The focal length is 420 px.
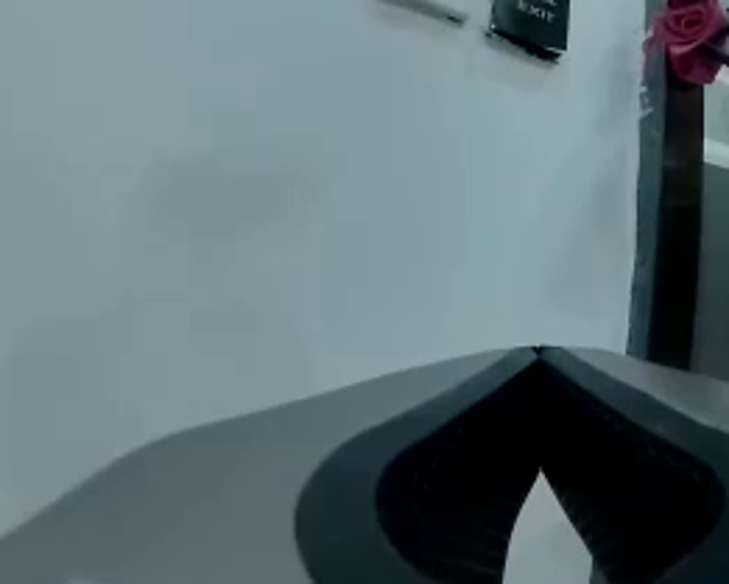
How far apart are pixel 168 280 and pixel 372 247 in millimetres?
142

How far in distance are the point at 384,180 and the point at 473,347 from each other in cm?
15.5

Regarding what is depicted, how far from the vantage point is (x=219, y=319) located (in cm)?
31.8

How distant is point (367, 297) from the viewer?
1.094 feet

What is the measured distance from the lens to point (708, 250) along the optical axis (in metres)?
0.65

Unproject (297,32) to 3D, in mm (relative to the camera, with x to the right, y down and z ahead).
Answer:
(-61, -180, 283)

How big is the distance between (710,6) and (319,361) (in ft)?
1.50

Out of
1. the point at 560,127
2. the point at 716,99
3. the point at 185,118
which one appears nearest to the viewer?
the point at 185,118

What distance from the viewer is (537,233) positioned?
35.0 cm

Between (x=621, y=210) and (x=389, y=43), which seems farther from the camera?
(x=621, y=210)

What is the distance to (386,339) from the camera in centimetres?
34.3

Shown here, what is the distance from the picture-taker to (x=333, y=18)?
0.929 feet

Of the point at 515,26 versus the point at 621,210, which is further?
the point at 621,210

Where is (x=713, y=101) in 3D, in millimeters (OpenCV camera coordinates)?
(680, -338, 582)

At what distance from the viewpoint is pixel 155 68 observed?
0.899ft

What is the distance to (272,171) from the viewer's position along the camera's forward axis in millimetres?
303

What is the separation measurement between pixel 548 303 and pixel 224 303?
0.26 meters

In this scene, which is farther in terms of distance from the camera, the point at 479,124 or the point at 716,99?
the point at 716,99

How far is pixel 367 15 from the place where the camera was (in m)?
0.29

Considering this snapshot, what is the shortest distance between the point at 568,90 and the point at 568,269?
17.2 cm

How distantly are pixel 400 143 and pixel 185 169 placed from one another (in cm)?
15.3

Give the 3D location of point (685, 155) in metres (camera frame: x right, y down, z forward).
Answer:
(0.319, -0.120, 0.329)

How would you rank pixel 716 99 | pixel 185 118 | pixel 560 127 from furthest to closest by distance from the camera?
pixel 716 99
pixel 560 127
pixel 185 118
